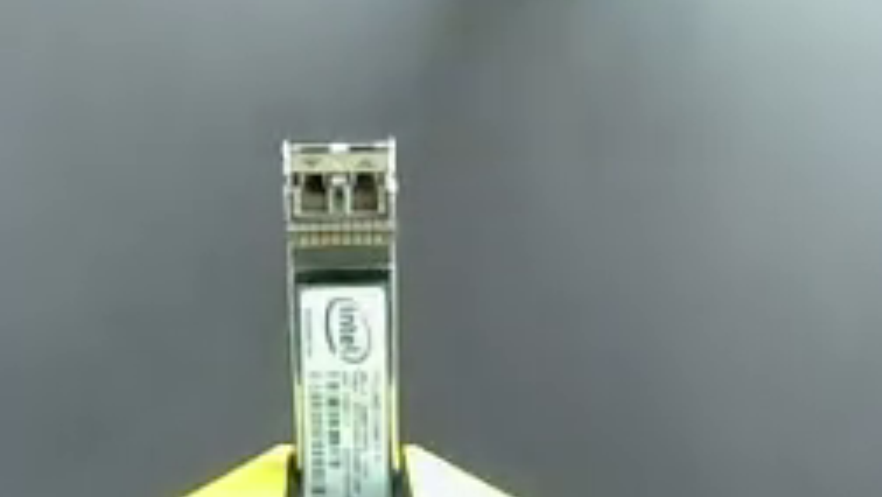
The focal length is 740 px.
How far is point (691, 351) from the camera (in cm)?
22.0
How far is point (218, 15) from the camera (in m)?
0.310
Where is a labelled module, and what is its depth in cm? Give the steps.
Pixel: (337, 187)
Endpoints: (292, 336), (393, 336)
Size in the image = 393 - 292 = 101 px
Physical size ~ 1.5 cm
Depth = focal length * physical size / size in the image = 740 * 1.5 / 101 = 11.0 cm
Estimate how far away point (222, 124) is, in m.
0.279
